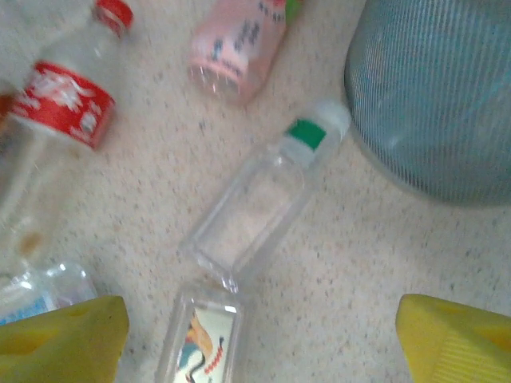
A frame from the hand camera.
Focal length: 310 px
Measured along the approach axis, the fingertips are short of the red bottle cap by 23.5 centimetres.
The horizontal offset in the image from the tool tip to the red bottle cap is 11.5 centimetres to the left.
